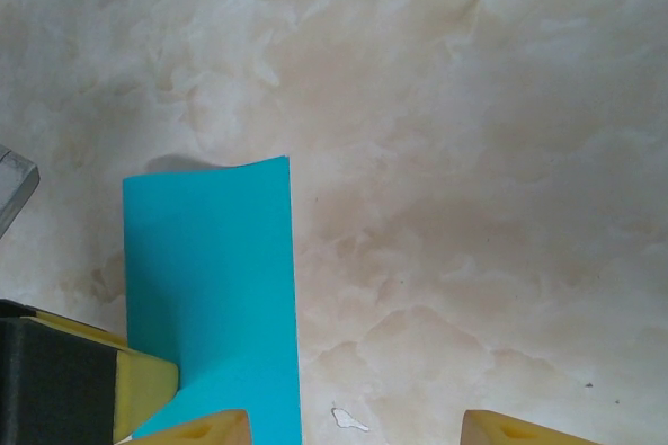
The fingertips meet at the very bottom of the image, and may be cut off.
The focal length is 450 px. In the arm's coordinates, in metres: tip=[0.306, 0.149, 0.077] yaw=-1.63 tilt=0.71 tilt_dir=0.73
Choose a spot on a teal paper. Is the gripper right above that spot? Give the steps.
Teal paper: pixel (210, 246)
Where the gripper would land: (458, 372)
Offset right in the picture ≈ -0.117 m
Offset up in the picture ≈ 0.047 m
Picture right, in the arm's axes = (cos(yaw), sin(yaw)) = (cos(-1.63), sin(-1.63)) = (-0.059, -0.998)
Picture up, in the arm's axes = (-sin(yaw), cos(yaw)) = (0.998, -0.059)
Move = offset right × picture right + offset up × picture up = -0.117 × (-0.059, -0.998) + 0.047 × (0.998, -0.059) = (0.054, 0.114) m
Goal = tip + move = (0.306, 0.149) + (0.054, 0.114) = (0.360, 0.263) m
Distance to move = √(0.054² + 0.114²) = 0.126 m
Lined up (within 0.02 m)? 0.126 ≥ 0.02, so no
